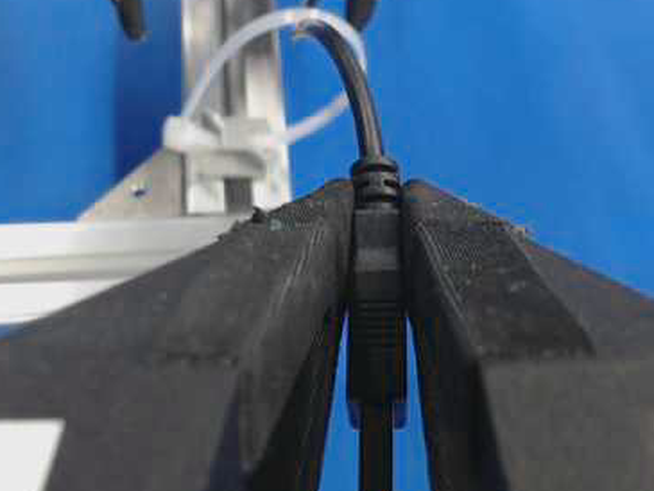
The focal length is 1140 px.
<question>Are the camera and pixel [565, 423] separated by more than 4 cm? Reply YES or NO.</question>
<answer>YES</answer>
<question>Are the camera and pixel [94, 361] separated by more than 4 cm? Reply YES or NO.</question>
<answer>YES</answer>
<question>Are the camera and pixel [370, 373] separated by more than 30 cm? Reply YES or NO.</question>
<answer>NO</answer>
